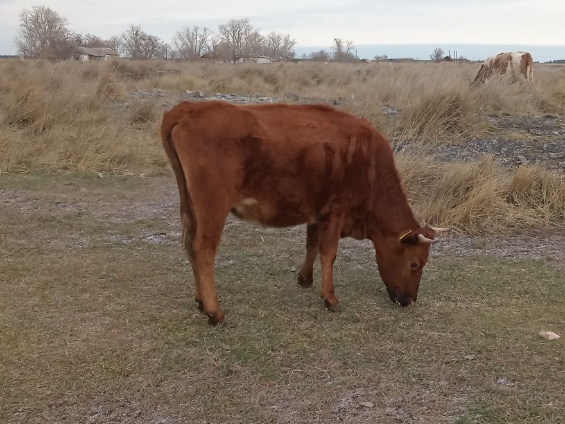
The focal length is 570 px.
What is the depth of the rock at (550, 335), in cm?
367.6
